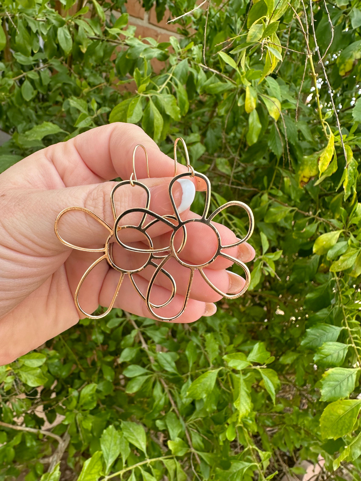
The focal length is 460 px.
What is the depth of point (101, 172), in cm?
24.9
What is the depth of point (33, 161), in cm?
23.3
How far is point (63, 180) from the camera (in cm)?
24.5
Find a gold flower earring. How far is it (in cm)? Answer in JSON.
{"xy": [184, 227], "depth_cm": 19.1}
